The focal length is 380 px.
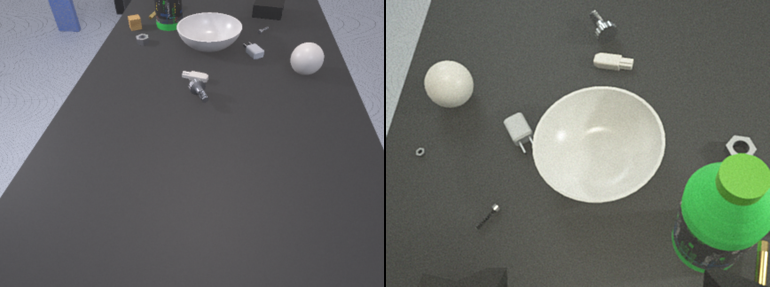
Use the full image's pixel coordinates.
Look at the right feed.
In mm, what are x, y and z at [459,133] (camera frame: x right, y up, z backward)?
(-146, 12, -460)

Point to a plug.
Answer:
[612, 62]

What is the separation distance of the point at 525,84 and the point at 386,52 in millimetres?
1576

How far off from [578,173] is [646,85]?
14.2 cm

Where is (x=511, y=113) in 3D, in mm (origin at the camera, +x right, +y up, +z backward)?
(-82, 38, -463)

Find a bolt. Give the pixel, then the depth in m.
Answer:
(489, 216), 0.395 m

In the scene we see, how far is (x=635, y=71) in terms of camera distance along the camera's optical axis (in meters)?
0.468

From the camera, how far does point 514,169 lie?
425 millimetres

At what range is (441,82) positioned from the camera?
17.09 inches

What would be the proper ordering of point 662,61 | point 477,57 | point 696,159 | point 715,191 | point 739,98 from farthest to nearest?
point 477,57 → point 662,61 → point 739,98 → point 696,159 → point 715,191

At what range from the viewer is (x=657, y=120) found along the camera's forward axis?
0.382 m

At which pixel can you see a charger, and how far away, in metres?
(518,129), 0.430 metres

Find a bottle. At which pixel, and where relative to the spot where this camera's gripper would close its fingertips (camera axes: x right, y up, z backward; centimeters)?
(722, 212), offset (8.5, 0.4, -11.4)

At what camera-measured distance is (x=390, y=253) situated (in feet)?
1.301

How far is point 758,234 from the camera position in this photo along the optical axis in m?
0.250

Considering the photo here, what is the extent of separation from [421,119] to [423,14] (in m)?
1.617

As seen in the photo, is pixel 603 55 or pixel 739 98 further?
pixel 603 55

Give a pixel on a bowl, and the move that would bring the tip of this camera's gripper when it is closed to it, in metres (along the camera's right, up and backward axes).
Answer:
(598, 144), offset (0.014, 0.048, -0.291)

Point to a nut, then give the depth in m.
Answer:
[739,142], 0.395 m

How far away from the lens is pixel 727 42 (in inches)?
18.54

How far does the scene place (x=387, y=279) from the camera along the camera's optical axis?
1.256 ft

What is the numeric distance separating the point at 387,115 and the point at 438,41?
3.926ft
